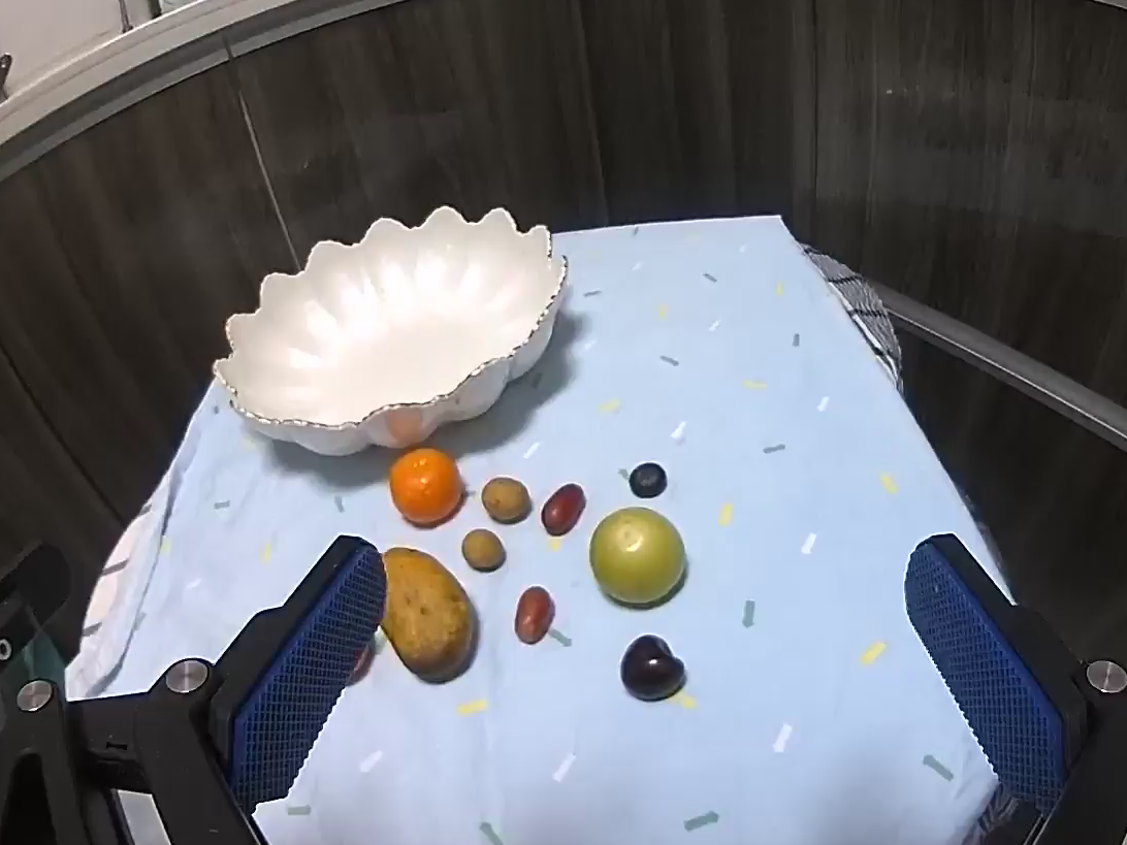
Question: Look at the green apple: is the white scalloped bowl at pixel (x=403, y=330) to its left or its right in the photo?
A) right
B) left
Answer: B

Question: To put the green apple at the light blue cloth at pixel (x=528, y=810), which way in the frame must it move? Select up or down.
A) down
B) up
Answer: A

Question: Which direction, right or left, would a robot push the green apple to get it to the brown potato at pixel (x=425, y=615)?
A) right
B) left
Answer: B

